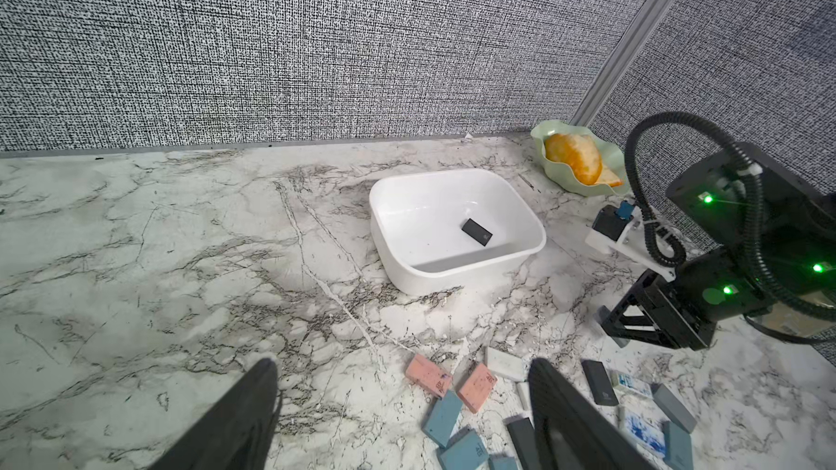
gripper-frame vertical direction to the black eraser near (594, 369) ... down
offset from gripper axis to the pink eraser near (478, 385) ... 0.087 metres right, 0.234 metres down
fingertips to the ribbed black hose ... 0.325 metres
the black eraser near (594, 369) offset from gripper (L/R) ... 0.238 metres right
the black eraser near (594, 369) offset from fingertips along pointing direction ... 0.186 metres
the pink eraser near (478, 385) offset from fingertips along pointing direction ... 0.151 metres
